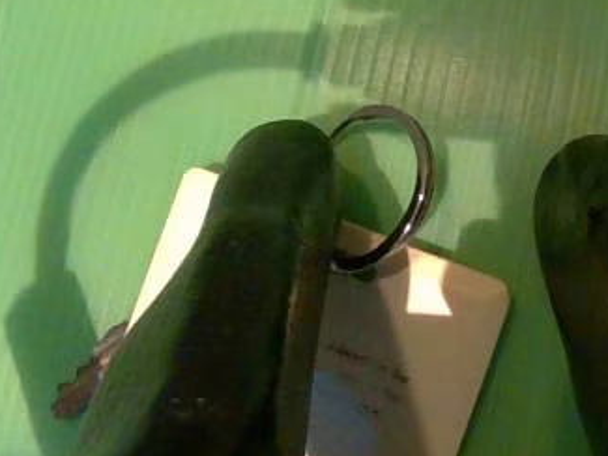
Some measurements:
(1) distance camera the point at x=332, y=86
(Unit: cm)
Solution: about 12.4 cm
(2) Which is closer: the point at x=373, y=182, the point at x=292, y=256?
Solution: the point at x=292, y=256
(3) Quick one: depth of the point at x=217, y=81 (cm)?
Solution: about 13.0 cm
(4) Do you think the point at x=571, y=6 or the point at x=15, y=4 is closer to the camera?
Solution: the point at x=571, y=6
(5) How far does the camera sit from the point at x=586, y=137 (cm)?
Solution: about 10.9 cm
